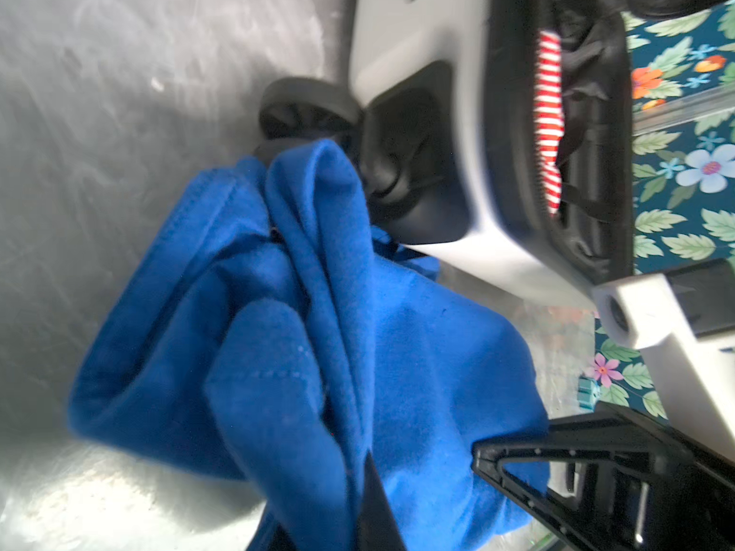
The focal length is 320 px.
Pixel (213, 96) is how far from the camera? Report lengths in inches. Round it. 6 inches.
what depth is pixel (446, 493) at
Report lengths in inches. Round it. 6 inches.
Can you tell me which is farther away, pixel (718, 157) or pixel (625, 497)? Pixel (718, 157).
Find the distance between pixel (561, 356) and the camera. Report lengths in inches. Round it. 21 inches.
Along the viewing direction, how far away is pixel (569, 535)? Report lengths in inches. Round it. 7 inches.
